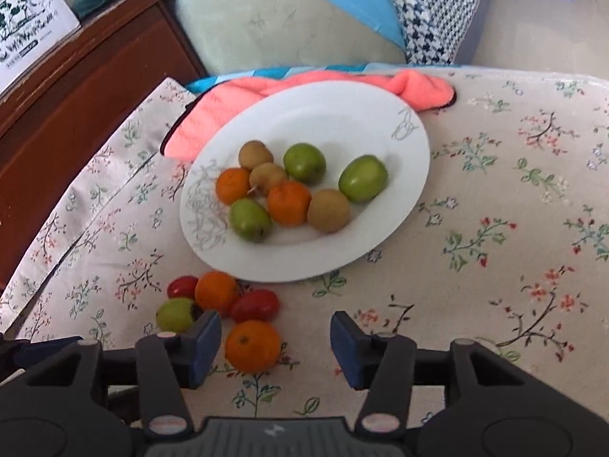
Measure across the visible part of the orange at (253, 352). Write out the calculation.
Real size ≈ 3.1 cm
Edges: (253, 319), (253, 374)
Size in pixels = 374 − 319 = 55 px
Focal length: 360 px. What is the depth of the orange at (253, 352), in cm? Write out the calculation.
Distance from the camera = focal length × real size ÷ size in pixels = 360 × 3.1 ÷ 55 = 20.3 cm
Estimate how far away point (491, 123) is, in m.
0.249
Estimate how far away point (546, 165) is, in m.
0.206
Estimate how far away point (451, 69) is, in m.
0.310
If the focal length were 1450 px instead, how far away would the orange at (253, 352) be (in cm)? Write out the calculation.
Distance from the camera = focal length × real size ÷ size in pixels = 1450 × 3.1 ÷ 55 = 81.7 cm
